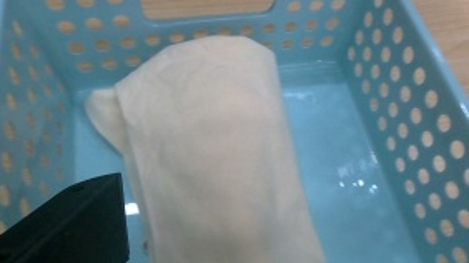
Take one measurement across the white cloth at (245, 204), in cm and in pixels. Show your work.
Actual span ≈ 8.5 cm
Opposite edges: (149, 232), (301, 189)
Span in the image = √((301 - 149)² + (232 - 189)²) = 158 px
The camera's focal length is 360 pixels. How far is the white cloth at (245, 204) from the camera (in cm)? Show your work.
Distance = focal length · actual span / span in the image = 360 · 8.5 / 158 = 19.4 cm
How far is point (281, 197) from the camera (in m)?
0.20
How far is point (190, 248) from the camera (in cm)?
16.5
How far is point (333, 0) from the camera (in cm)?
23.4
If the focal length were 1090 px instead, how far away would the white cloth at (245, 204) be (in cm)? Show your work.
Distance = focal length · actual span / span in the image = 1090 · 8.5 / 158 = 58.6 cm
